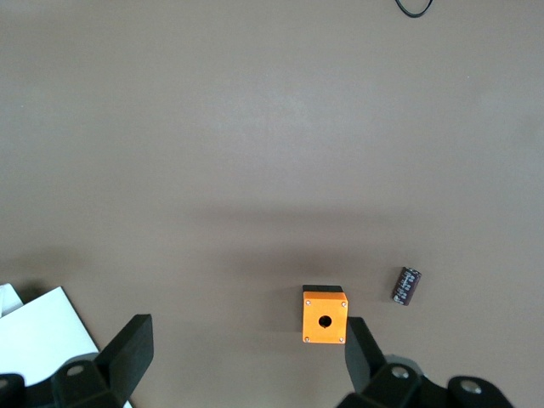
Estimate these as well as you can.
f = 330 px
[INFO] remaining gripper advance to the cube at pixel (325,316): 0.387 meters
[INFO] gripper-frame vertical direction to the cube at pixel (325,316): Down
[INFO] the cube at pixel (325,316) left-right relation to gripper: Right
